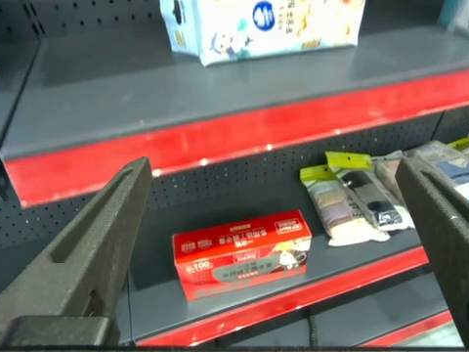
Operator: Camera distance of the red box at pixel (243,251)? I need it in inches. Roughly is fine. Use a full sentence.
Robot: The range from the camera to the red box at pixel (243,251) is 21 inches.
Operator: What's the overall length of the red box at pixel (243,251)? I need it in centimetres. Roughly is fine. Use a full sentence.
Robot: Based on the photo, the length of the red box at pixel (243,251) is estimated at 23 centimetres.
